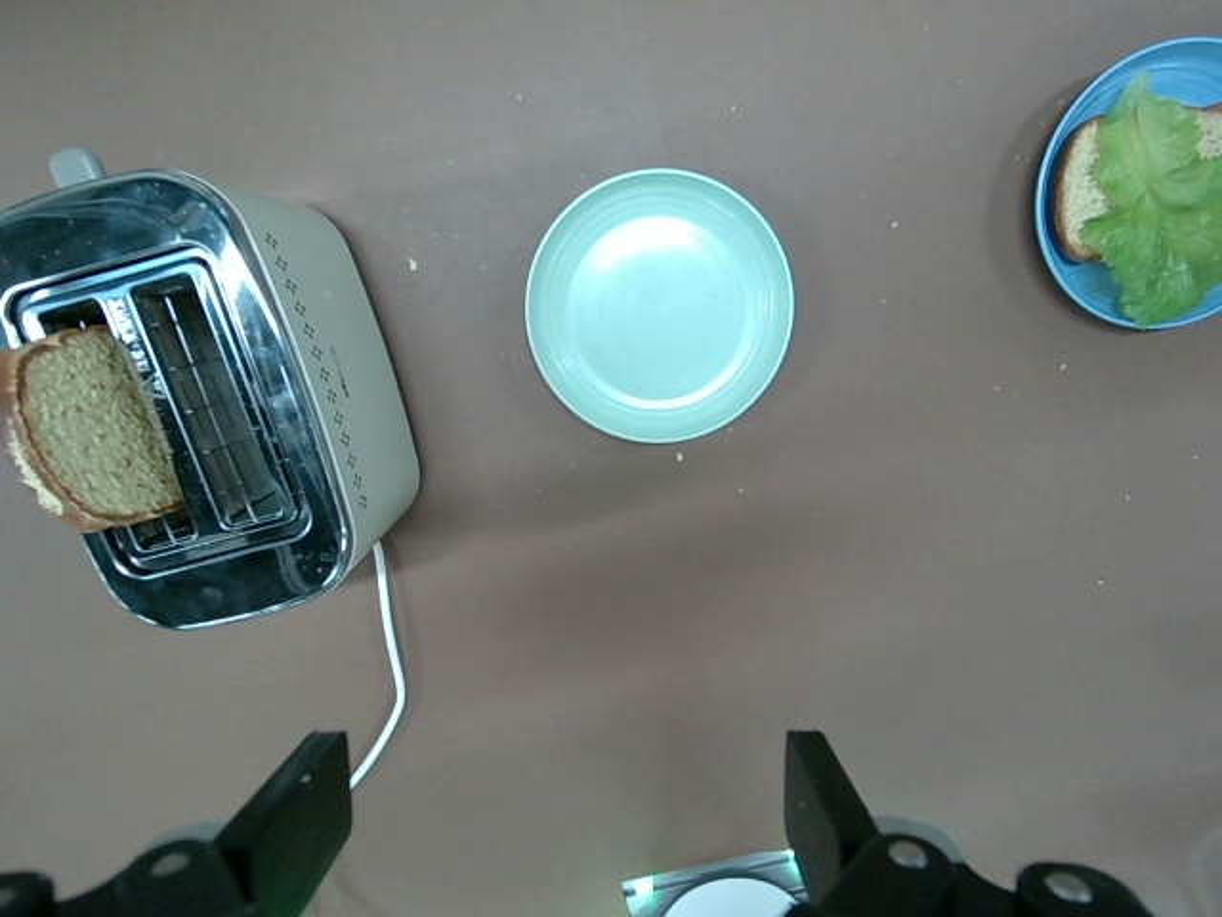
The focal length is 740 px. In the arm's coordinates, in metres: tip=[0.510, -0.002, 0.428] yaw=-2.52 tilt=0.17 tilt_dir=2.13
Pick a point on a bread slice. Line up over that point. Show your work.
Bread slice: at (86, 444)
Spot straight below the gripper: (608, 405)
Error right in the image ≈ -0.268 m
Error up in the image ≈ 0.021 m, ignoring height (the point only appears below the landing spot because of the viewpoint)
Image right, in the arm's axes = (cos(yaw), sin(yaw)) = (cos(-2.52), sin(-2.52)) = (-0.813, -0.582)
Image up, in the arm's axes = (-sin(yaw), cos(yaw)) = (0.582, -0.813)
Move = error right · image right + error up · image up = -0.268 · (-0.813, -0.582) + 0.021 · (0.582, -0.813) = (0.230, 0.139) m
Goal = tip + move = (0.510, -0.002) + (0.230, 0.139) = (0.740, 0.137) m
Distance to move = √(0.230² + 0.139²) = 0.269 m
Lined up to begin with (within 0.02 m)? 0.269 ≥ 0.02, so no
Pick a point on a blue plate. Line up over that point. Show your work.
Blue plate: at (659, 287)
Spot straight below the gripper: (608, 405)
Error right in the image ≈ 0.040 m
Error up in the image ≈ 0.088 m
Image right, in the arm's axes = (cos(yaw), sin(yaw)) = (cos(-2.52), sin(-2.52)) = (-0.813, -0.582)
Image up, in the arm's axes = (-sin(yaw), cos(yaw)) = (0.582, -0.813)
Move = error right · image right + error up · image up = 0.040 · (-0.813, -0.582) + 0.088 · (0.582, -0.813) = (0.019, -0.095) m
Goal = tip + move = (0.510, -0.002) + (0.019, -0.095) = (0.529, -0.097) m
Distance to move = √(0.019² + (-0.095)²) = 0.097 m
Lined up to begin with (within 0.02 m)? 0.097 ≥ 0.02, so no
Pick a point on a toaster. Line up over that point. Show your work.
Toaster: at (226, 287)
Spot straight below the gripper: (608, 405)
Error right in the image ≈ -0.197 m
Error up in the image ≈ 0.098 m
Image right, in the arm's axes = (cos(yaw), sin(yaw)) = (cos(-2.52), sin(-2.52)) = (-0.813, -0.582)
Image up, in the arm's axes = (-sin(yaw), cos(yaw)) = (0.582, -0.813)
Move = error right · image right + error up · image up = -0.197 · (-0.813, -0.582) + 0.098 · (0.582, -0.813) = (0.217, 0.035) m
Goal = tip + move = (0.510, -0.002) + (0.217, 0.035) = (0.727, 0.033) m
Distance to move = √(0.217² + 0.035²) = 0.220 m
Lined up to begin with (within 0.02 m)? 0.220 ≥ 0.02, so no
